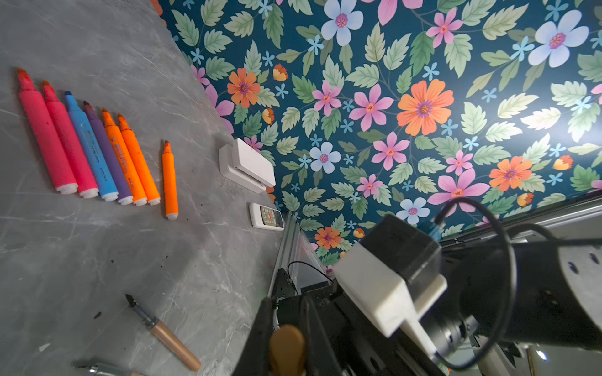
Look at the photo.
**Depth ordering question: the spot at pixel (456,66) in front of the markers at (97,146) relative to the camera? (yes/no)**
no

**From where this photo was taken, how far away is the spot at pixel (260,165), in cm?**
roughly 49.9 centimeters

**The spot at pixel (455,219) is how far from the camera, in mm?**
roughly 612 millimeters

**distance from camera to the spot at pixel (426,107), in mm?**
roughly 503 millimeters

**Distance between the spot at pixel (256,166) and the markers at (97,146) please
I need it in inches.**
roughly 11.0 inches

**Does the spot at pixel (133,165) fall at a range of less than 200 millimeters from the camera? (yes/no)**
no

